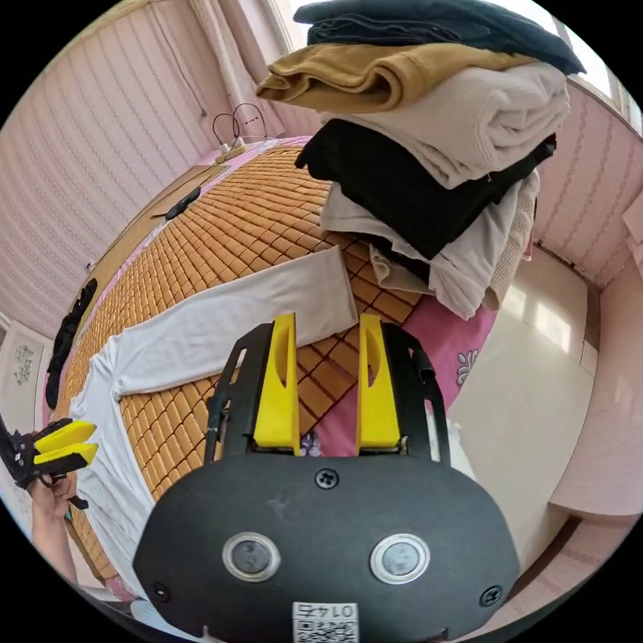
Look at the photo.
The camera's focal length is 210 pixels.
the surface at (344,207) depth (from camera) - 22.3cm
the surface at (479,282) distance from viewpoint - 14.5cm
nearest to cam (the surface at (401,436)|the surface at (426,243)) - the surface at (401,436)
